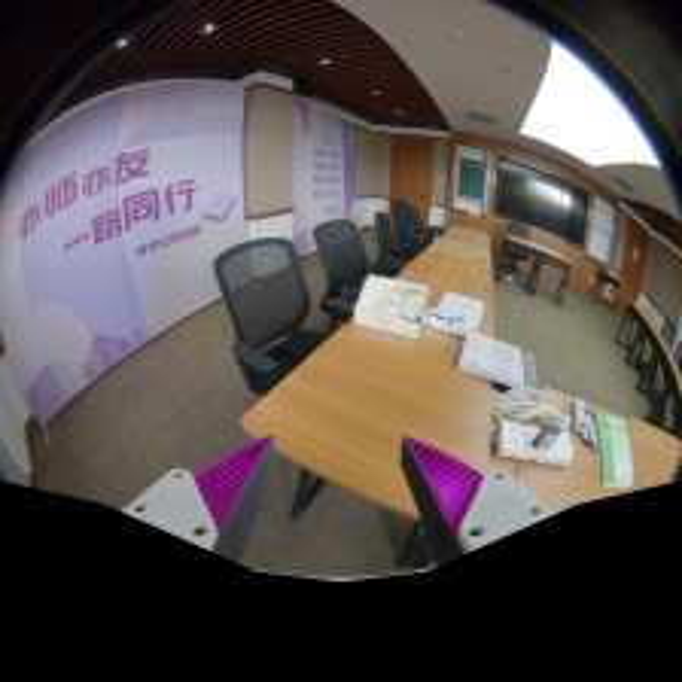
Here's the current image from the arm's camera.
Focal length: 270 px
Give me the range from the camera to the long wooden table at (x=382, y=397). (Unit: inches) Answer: It's roughly 24.2 in from the lens.
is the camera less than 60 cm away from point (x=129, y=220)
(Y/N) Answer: N.
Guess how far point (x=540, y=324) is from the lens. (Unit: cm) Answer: Looks like 251.5 cm.
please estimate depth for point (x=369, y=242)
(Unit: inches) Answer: The camera is 180.8 in from point (x=369, y=242).
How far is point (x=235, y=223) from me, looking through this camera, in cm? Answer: It's roughly 239.1 cm from the lens.
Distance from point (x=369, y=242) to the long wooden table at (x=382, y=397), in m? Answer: About 4.431 m.
